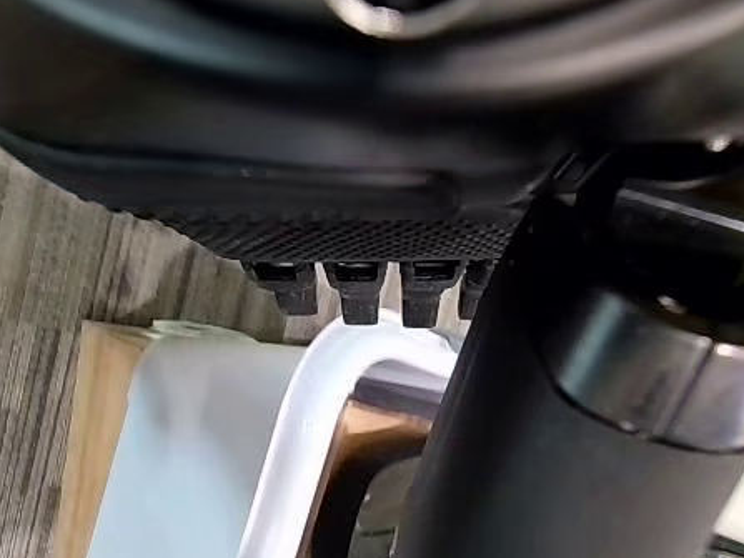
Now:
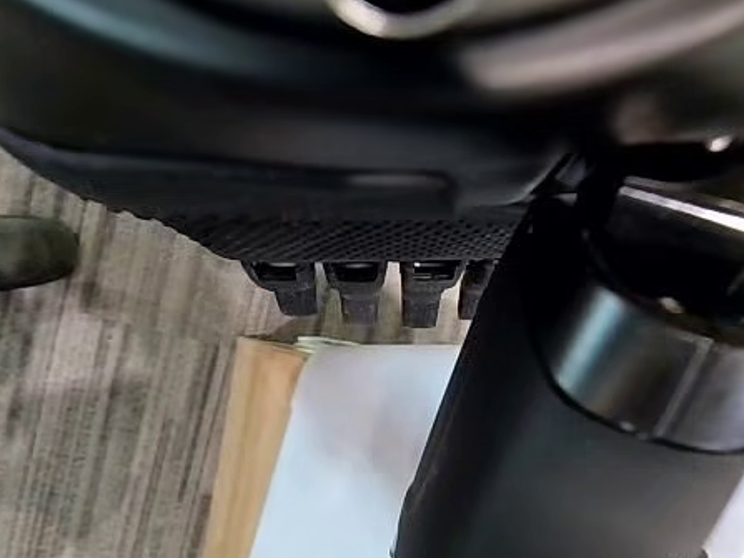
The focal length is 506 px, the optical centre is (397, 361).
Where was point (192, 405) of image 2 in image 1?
[31, 394]
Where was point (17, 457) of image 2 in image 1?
out of view
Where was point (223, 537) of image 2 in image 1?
[72, 529]
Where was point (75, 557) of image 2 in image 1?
out of view
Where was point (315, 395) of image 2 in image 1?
[156, 383]
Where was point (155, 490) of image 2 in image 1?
out of view
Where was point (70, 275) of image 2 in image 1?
out of view
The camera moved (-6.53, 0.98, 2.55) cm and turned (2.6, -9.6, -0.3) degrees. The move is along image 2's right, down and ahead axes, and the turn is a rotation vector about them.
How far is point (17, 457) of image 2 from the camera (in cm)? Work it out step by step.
Same point in image 1: out of view, so can't triangulate
Depth ≈ 51.7 cm
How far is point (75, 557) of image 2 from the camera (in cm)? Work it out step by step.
Same point in image 1: out of view, so can't triangulate
Depth ≈ 56.3 cm
